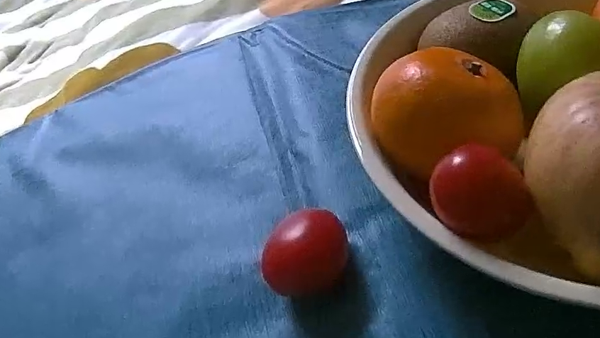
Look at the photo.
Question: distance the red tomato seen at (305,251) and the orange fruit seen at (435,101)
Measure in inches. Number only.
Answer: 2.7

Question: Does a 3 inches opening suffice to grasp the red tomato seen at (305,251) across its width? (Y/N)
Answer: Y

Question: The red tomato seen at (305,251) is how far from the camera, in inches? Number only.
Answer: 7.2

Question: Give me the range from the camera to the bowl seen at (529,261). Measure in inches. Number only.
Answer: 6.1

